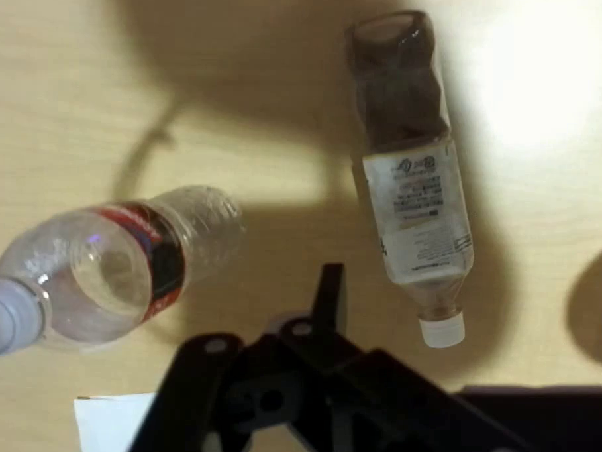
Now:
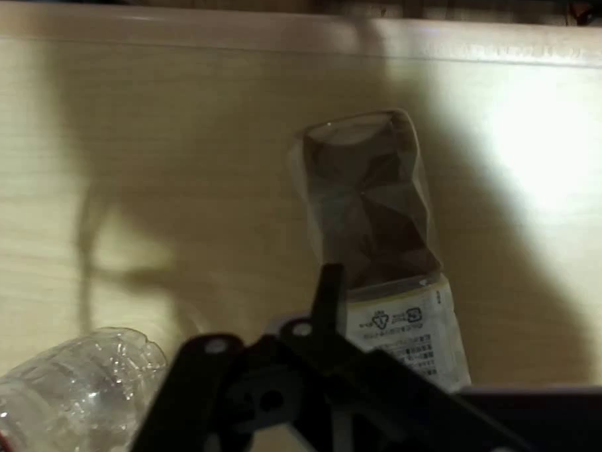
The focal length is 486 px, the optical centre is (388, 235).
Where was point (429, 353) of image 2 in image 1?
[438, 189]
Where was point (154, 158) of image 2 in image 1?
[227, 53]
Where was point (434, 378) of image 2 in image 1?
[441, 206]
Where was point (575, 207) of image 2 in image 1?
[554, 100]
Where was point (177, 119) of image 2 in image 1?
[246, 21]
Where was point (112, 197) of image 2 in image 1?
[195, 84]
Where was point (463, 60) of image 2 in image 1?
out of view
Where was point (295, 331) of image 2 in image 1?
on the gripper
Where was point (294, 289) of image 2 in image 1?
[335, 159]
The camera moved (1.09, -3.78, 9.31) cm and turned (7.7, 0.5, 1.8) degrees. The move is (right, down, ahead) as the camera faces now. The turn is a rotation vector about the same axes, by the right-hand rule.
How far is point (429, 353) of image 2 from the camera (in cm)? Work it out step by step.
Same point in image 1: (438, 189)
Lens distortion: small
With the camera's turn undone = (438, 189) rotated by (-7.7, -0.5, -1.8) degrees = (433, 253)
Shift in y = 253 - 353 = -100 px
Pixels from centre = 253 - 235 = 18 px
Depth = (focal length · move down - pixels from centre · move ahead) / shift = (486 · (-3.78) - 18 · 9.31) / (-100) = (-1837.08 - 167.58) / (-100) = -2004.66 / (-100) = 20.0 cm
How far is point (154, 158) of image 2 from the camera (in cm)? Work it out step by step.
Same point in image 1: (227, 53)
Lens distortion: small
With the camera's turn undone = (227, 53) rotated by (-7.7, -0.5, -1.8) degrees = (224, 129)
Shift in x = 224 - 154 = 70 px
Pixels from centre = 224 - 388 = -164 px
Depth = (focal length · move right - pixels from centre · move ahead) / shift = (486 · 1.09 - (-164) · 9.31) / 70 = (529.74 - (-1526.84)) / 70 = 2056.58 / 70 = 29.4 cm
